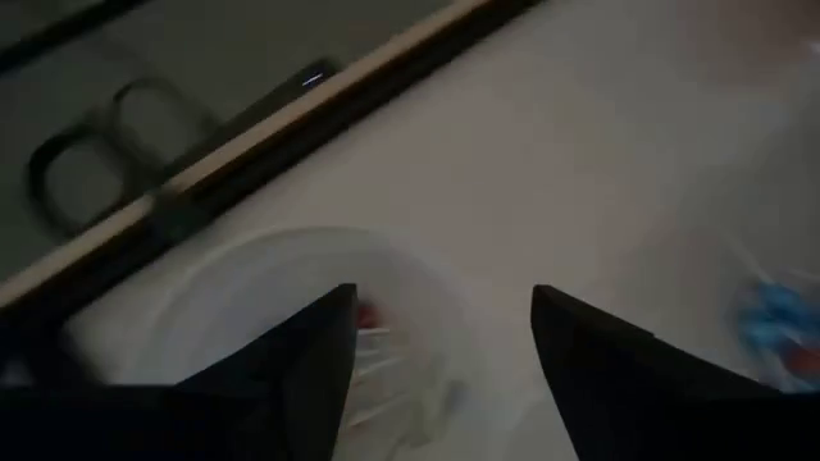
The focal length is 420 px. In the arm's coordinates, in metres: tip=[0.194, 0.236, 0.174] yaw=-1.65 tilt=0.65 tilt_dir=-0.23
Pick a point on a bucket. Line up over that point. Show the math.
Bucket: at (263, 296)
Spot straight below the gripper: (399, 337)
Gap right in the image ≈ -0.090 m
Gap up in the image ≈ 0.026 m
Image right, in the arm's axes = (cos(yaw), sin(yaw)) = (cos(-1.65), sin(-1.65)) = (-0.079, -0.997)
Image up, in the arm's axes = (-sin(yaw), cos(yaw)) = (0.997, -0.079)
Move = gap right × image right + gap up × image up = -0.090 × (-0.079, -0.997) + 0.026 × (0.997, -0.079) = (0.033, 0.088) m
Target = tip + move = (0.194, 0.236) + (0.033, 0.088) = (0.227, 0.324) m
Distance to move = √(0.033² + 0.088²) = 0.094 m
Lined up to begin with (within 0.02 m)? 0.094 ≥ 0.02, so no
